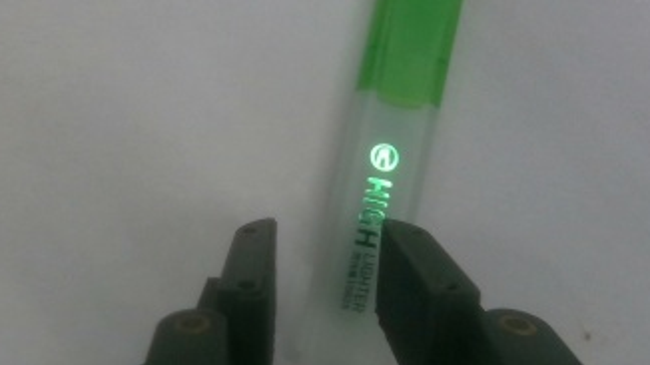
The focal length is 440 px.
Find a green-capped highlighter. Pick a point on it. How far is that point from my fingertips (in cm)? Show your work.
Where the fingertips would meet: at (322, 248), depth: about 11.2 cm
Green-capped highlighter: at (339, 342), depth: about 13.1 cm
Ahead = object depth - fingertip depth = 13.1 - 11.2 = 1.9 cm
Right of the fingertips: about 0.7 cm
Down from the fingertips: about 3.0 cm
Total distance = sqrt(ahead^2 + right^2 + down^2) = sqrt(1.9^2 + 0.7^2 + 3.0^2) = 3.6 cm
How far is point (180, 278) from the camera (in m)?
0.143
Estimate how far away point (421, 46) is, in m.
0.132
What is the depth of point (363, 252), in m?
0.119
